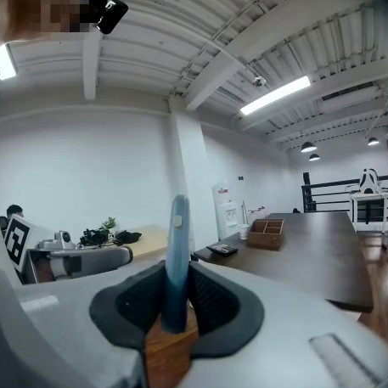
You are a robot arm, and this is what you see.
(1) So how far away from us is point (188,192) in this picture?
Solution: Close to 1.97 m.
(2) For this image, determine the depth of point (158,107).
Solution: It's 1.94 m away.
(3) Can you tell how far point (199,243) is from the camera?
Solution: It's roughly 2.01 m from the lens.
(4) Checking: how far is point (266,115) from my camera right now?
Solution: It's roughly 2.71 m from the lens.
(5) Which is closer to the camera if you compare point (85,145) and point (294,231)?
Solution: The nearer one is point (294,231).
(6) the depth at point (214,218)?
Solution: Close to 2.24 m.
